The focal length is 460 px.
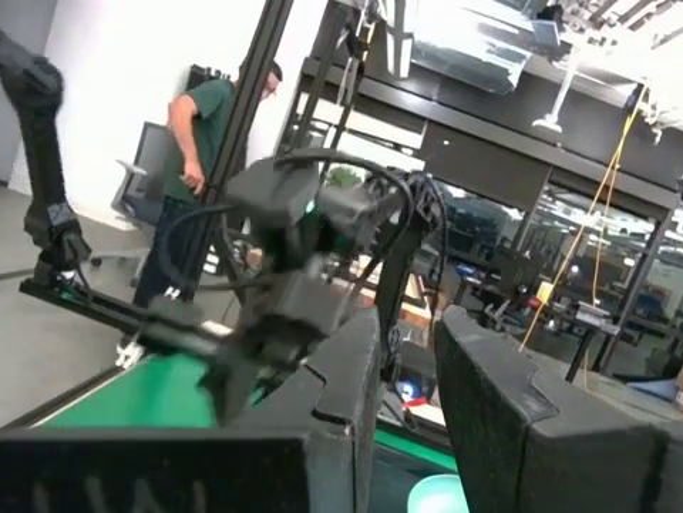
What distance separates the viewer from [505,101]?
4.320 metres

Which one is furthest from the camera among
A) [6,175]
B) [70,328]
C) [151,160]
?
[6,175]

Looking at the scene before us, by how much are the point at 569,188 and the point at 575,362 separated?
5.390 feet

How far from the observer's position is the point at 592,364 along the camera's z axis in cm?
444.2

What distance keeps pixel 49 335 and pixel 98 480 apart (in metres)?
2.887

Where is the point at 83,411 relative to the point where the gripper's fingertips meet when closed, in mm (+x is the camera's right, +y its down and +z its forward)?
(-344, 178, 498)

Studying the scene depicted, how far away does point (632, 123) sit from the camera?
4.169m

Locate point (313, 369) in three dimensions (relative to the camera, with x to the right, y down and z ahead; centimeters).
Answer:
(-0.4, 1.8, 7.5)

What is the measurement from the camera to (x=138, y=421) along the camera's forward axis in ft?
2.037

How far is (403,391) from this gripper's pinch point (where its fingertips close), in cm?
82.0

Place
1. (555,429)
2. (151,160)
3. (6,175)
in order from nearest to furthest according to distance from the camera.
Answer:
(555,429) < (151,160) < (6,175)

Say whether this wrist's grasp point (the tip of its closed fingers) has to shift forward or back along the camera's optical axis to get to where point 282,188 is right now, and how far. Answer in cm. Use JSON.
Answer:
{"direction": "forward", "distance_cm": 24.8}

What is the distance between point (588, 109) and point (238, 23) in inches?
129.34

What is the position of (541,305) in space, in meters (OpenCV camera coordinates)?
(1.724, 0.421, 3.850)

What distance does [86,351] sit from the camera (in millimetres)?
2458

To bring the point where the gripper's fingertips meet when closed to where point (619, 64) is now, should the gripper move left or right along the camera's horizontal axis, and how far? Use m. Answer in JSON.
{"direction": "right", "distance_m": 2.267}

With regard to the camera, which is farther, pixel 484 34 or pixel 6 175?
pixel 6 175

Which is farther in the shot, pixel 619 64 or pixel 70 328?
pixel 619 64

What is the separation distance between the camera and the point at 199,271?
82.6 centimetres

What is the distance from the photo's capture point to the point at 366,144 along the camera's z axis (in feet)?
14.880

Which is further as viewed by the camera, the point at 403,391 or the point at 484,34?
the point at 484,34

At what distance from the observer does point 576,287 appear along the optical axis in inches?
172.05

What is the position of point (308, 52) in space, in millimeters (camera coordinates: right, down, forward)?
(-281, -1786, 4049)

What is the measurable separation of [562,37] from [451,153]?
1418 millimetres

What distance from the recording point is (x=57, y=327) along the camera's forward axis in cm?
258.0

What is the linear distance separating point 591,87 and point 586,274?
1.778m

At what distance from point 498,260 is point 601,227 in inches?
46.62
